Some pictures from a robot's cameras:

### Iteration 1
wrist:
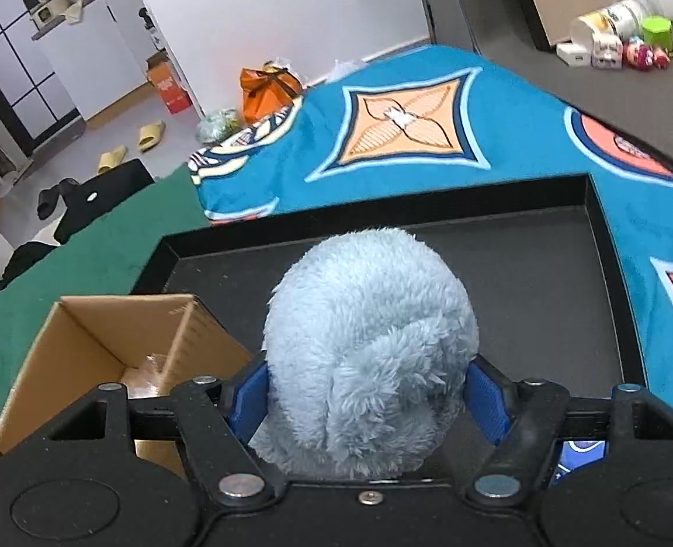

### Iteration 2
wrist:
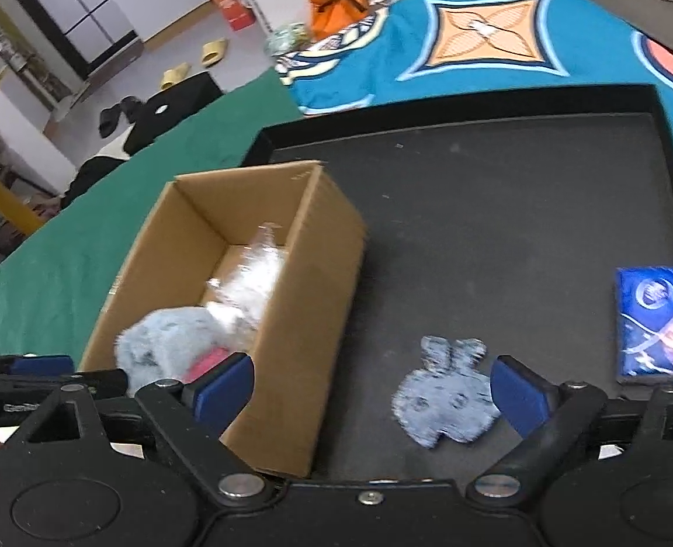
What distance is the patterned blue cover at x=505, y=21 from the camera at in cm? 43.5 centimetres
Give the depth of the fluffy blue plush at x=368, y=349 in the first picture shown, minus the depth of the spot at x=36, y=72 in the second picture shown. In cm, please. -223.1 centimetres
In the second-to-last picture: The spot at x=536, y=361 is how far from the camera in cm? 24.9 centimetres
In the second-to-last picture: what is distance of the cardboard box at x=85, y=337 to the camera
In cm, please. 31.9 centimetres
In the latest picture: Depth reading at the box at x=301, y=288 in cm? 26.1 centimetres
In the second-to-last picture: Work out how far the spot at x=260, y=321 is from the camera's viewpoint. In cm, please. 35.3 centimetres
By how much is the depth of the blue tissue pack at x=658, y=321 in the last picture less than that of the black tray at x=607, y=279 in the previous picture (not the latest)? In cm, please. 4.5 centimetres
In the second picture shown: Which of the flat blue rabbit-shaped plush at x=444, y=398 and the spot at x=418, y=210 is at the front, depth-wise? the flat blue rabbit-shaped plush at x=444, y=398
